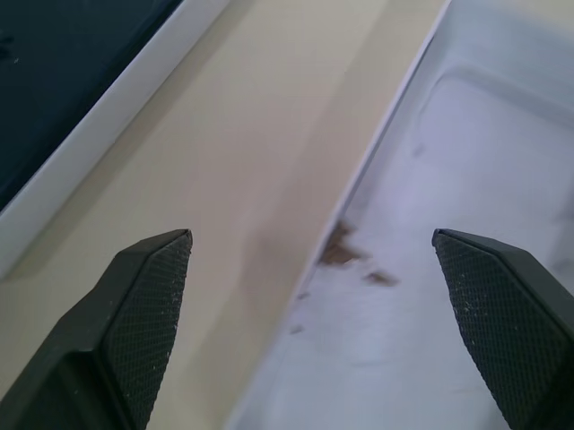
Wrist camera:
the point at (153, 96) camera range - 14.9 cm
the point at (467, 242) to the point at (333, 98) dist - 8.7 cm
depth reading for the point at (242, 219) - 13.7 cm
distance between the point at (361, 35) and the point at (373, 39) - 0.6 cm
